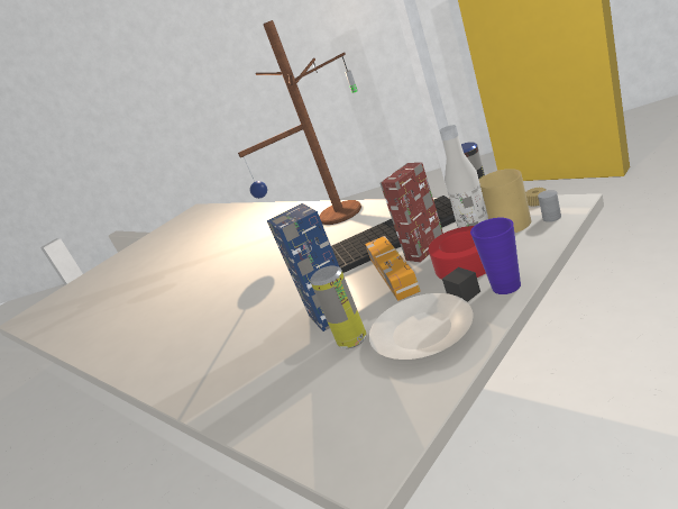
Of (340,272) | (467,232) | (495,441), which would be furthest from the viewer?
(495,441)

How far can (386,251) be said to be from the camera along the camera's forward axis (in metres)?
1.055

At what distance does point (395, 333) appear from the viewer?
0.874 meters

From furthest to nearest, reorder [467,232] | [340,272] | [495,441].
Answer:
[495,441] > [467,232] > [340,272]

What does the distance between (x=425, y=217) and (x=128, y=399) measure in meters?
0.665

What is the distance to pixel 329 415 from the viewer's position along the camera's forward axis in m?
0.764

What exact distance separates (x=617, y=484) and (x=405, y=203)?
910mm

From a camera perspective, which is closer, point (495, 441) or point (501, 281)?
point (501, 281)

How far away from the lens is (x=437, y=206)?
4.013 feet

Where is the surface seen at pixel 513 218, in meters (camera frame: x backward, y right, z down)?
(-1.018, 0.329, -0.068)

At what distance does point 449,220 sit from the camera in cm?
115.5

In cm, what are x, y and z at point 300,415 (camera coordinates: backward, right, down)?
(-78.5, -5.6, 23.4)

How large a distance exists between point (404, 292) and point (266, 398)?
0.988 feet

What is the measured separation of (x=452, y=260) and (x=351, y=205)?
540 mm

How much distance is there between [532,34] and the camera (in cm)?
256.7

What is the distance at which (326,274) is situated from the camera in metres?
0.846

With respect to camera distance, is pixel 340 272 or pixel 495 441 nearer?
pixel 340 272

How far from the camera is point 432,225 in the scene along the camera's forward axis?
107.1cm

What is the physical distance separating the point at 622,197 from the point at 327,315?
2.138 metres

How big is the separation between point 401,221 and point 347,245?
205mm

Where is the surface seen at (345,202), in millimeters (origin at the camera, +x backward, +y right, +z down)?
(-1459, 17, -140)

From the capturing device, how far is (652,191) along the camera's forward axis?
2.450 meters
